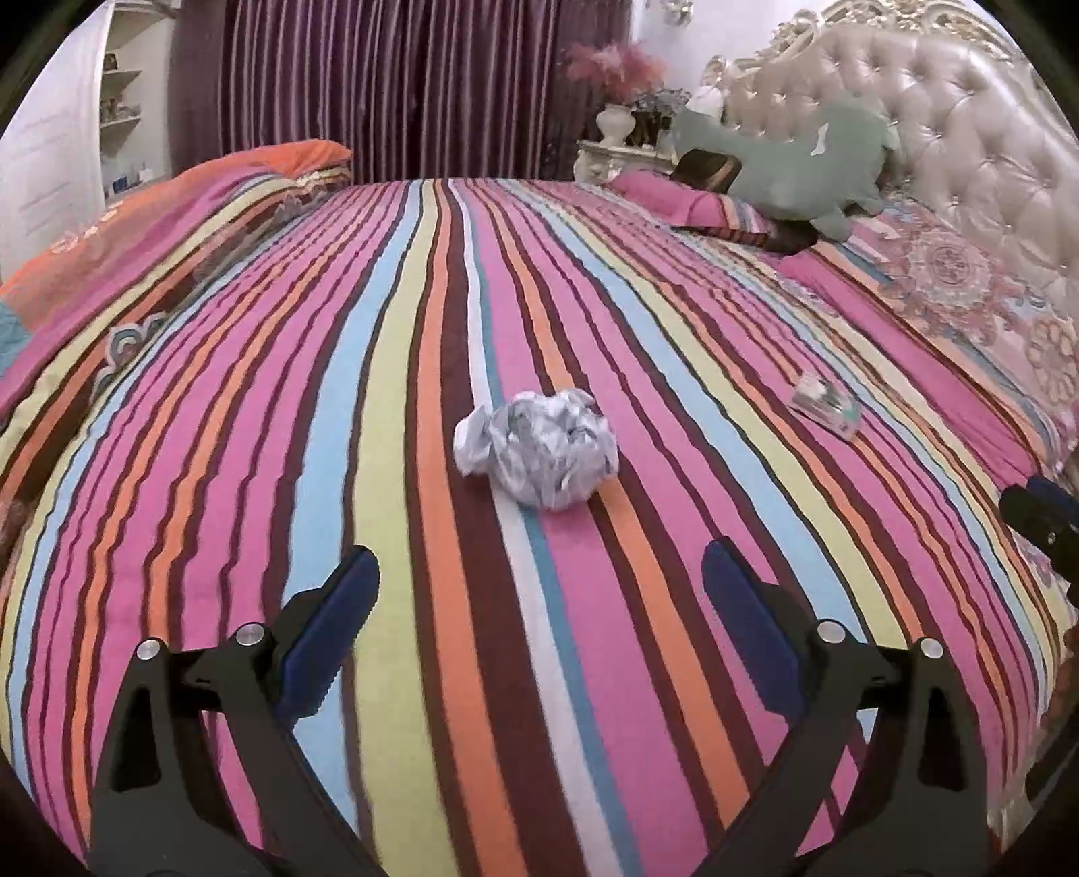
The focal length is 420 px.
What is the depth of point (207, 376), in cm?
27.9
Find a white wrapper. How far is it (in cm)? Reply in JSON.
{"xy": [548, 448], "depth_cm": 18.9}
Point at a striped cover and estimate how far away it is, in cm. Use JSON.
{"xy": [545, 701], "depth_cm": 14.8}
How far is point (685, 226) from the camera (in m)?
0.78
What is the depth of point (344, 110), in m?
1.67
